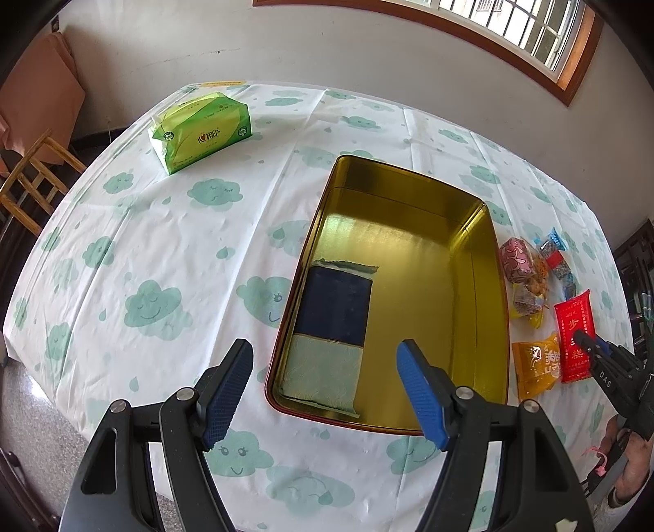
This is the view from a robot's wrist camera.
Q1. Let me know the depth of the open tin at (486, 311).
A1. It's 20.3cm away.

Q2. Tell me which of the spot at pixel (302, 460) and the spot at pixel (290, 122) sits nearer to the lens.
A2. Looks like the spot at pixel (302, 460).

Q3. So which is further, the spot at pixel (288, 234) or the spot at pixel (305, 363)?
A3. The spot at pixel (288, 234) is further away.

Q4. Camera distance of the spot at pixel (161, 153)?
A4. Depth: 24.5cm.

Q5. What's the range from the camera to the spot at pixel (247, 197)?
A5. The spot at pixel (247, 197) sits about 26.2cm away.

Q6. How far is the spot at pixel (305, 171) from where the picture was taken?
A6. Roughly 28.9cm from the viewpoint.

